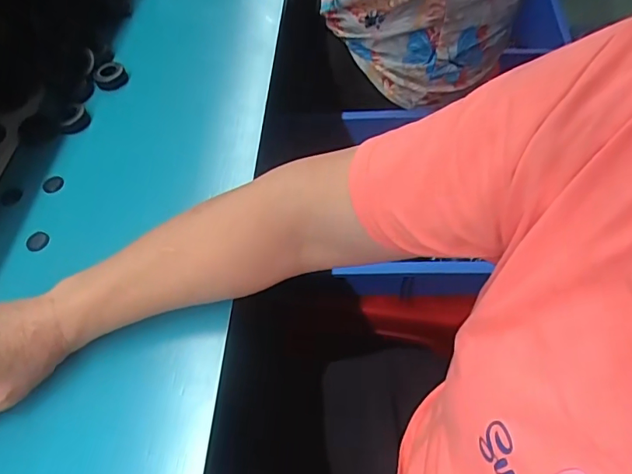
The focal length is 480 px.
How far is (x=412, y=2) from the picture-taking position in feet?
2.456

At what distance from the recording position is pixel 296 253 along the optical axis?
371 millimetres

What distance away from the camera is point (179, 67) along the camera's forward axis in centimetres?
55.9

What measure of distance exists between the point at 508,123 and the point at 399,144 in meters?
0.072

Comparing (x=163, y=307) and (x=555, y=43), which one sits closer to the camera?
(x=163, y=307)

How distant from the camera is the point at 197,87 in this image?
56.2 centimetres

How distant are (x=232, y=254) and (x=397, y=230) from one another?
0.430ft

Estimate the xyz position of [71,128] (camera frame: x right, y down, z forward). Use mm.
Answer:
(-304, -135, 591)

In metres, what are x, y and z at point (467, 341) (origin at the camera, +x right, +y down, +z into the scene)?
(0.095, 0.066, 0.307)

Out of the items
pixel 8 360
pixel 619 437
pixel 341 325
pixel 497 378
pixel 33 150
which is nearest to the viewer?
pixel 619 437

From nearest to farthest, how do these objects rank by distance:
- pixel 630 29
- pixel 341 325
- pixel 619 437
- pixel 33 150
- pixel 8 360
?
1. pixel 619 437
2. pixel 630 29
3. pixel 8 360
4. pixel 33 150
5. pixel 341 325

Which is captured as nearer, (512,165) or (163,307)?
(512,165)

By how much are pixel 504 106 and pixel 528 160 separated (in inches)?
1.36

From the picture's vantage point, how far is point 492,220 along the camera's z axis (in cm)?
27.7

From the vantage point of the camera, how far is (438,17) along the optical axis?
0.767 m

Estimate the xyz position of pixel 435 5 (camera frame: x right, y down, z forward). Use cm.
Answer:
(18.3, -35.6, 74.8)

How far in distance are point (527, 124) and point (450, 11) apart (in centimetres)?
58.4

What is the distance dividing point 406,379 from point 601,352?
301mm

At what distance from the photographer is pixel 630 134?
21.1 centimetres

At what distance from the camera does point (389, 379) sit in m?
0.507

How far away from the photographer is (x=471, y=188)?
0.278m

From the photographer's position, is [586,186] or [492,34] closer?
[586,186]

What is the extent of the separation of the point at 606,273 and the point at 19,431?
0.391 m
